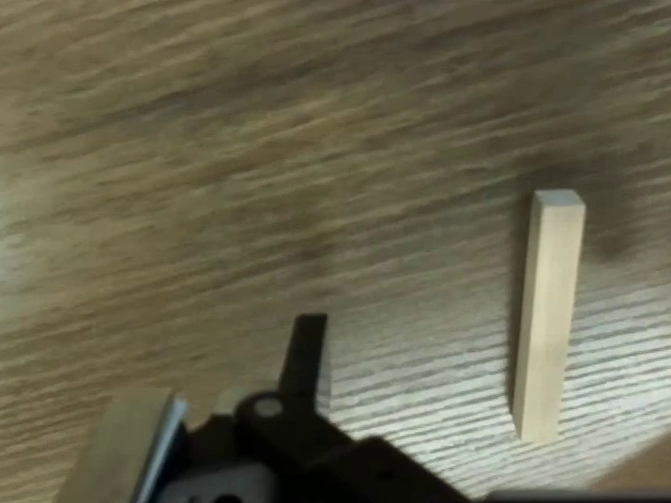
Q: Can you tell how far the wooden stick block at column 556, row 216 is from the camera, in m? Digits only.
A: 0.157
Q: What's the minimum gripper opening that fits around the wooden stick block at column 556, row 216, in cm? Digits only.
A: 1.2
